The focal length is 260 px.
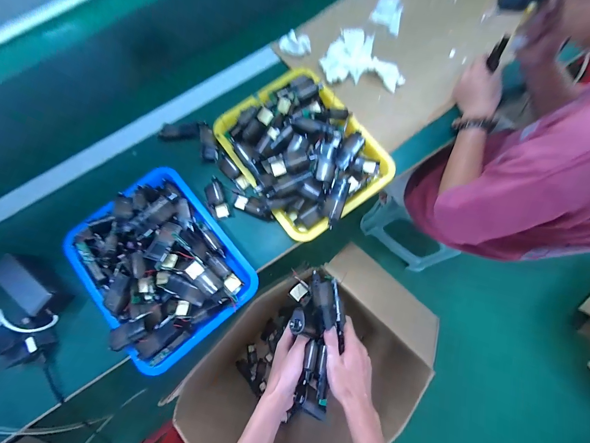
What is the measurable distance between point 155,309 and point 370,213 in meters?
0.99

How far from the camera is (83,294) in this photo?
53.2cm

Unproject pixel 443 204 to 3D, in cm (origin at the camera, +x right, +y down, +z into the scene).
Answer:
(30.1, -3.5, 53.1)

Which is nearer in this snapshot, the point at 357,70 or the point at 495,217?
the point at 495,217

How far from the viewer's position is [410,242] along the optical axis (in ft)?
3.52

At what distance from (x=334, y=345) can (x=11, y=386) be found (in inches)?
27.08

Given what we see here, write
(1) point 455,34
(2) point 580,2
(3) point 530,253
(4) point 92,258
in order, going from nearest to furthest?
(2) point 580,2
(4) point 92,258
(3) point 530,253
(1) point 455,34

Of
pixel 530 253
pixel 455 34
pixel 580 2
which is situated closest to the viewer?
pixel 580 2

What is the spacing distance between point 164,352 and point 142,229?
22.6 cm

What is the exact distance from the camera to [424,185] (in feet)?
2.24

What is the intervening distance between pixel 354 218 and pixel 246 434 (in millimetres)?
1169

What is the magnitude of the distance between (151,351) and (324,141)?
1.665 feet

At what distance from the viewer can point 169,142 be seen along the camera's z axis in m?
0.61

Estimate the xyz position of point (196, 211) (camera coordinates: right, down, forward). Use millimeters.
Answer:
(-203, -20, 538)

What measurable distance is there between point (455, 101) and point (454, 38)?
0.626 feet

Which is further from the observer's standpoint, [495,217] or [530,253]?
[530,253]

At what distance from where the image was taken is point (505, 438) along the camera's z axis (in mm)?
1155

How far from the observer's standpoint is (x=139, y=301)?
47.6 centimetres

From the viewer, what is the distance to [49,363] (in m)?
0.50

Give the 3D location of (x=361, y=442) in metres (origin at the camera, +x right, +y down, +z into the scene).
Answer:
(0.093, 0.309, 0.366)

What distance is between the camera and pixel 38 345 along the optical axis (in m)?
0.49

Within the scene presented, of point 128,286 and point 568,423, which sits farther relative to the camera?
point 568,423

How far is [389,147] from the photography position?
1.925ft
